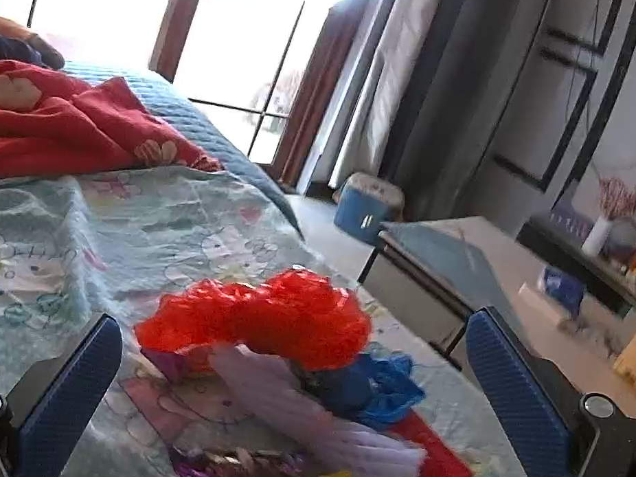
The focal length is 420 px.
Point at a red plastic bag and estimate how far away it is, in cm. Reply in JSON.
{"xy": [298, 319], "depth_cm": 22.9}
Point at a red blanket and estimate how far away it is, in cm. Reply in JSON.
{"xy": [5, 117], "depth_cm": 39.1}
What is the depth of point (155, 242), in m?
0.390
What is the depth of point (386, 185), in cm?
211.0
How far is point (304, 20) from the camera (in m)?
1.925
